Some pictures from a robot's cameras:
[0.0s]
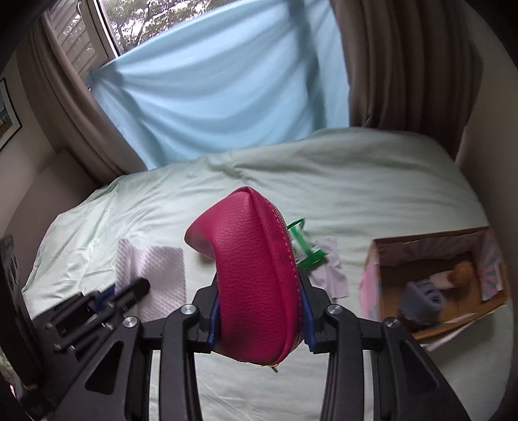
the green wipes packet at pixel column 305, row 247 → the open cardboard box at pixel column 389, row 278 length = 18.5 centimeters
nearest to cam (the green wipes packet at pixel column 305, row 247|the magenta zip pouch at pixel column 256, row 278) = The magenta zip pouch
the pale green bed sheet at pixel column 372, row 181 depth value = 46.8 centimeters
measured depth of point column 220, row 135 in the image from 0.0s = 92.6 centimeters
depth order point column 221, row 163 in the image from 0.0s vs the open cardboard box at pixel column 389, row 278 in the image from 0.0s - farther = Point column 221, row 163 in the image from 0.0s
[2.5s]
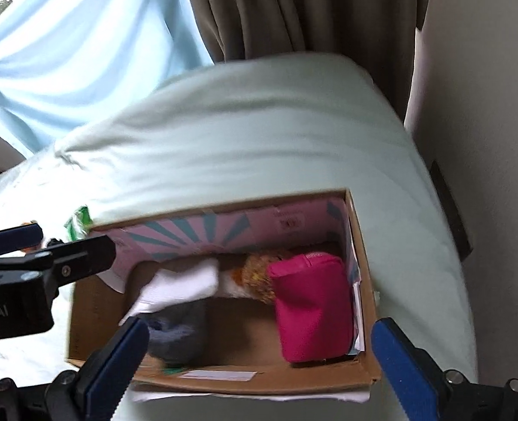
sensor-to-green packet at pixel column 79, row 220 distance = 40.5 centimeters
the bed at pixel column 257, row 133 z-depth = 44.1 centimeters
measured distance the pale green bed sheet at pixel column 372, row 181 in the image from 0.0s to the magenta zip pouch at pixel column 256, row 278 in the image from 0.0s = 50.9 centimeters
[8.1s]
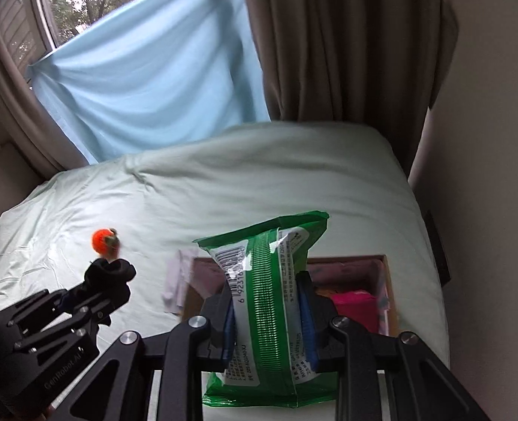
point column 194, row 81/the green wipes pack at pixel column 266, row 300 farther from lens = Point column 194, row 81
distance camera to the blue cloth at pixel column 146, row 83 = 79.0 centimeters
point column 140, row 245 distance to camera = 54.2 centimeters
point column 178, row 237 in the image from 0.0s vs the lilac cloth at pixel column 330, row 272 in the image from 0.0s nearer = The lilac cloth at pixel column 330, row 272 in the image from 0.0s
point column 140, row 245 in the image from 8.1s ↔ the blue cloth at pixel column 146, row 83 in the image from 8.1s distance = 70.0 centimeters
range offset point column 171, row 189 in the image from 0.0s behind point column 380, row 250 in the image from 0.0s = 40.9 centimeters
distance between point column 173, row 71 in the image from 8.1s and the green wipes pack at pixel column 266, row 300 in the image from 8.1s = 95.8 centimeters
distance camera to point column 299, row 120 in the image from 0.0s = 82.6 centimeters
